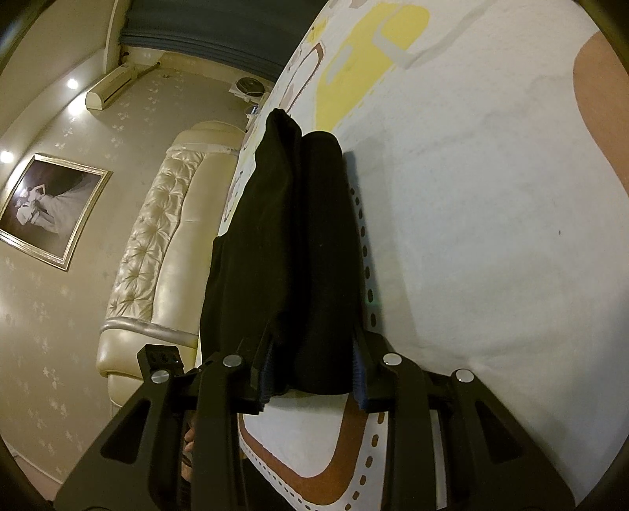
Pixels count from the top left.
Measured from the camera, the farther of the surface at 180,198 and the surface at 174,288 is the surface at 180,198.
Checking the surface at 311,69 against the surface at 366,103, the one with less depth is the surface at 366,103.
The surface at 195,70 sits 2.237 m from the camera.
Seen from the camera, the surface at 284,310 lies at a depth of 0.102 m.
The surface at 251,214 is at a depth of 0.167 m.
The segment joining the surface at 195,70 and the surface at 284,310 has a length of 3.609 m.
